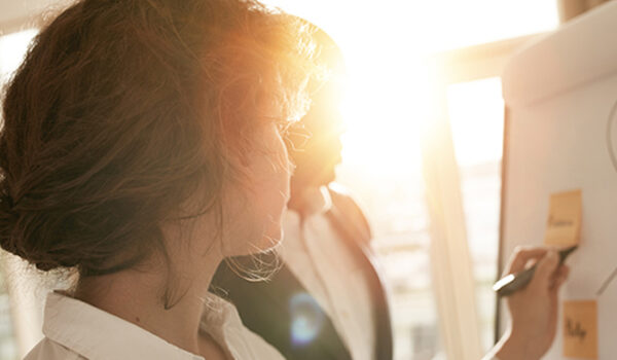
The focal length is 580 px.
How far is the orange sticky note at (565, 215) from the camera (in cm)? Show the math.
Endpoints: (567, 190), (560, 249)
True span ≈ 10.3 cm
Apparent span = √((567 − 560)² + (249 − 190)²) = 59 px
Distance from the camera = focal length × true span ÷ apparent span = 580 × 10.3 ÷ 59 = 101.3 cm
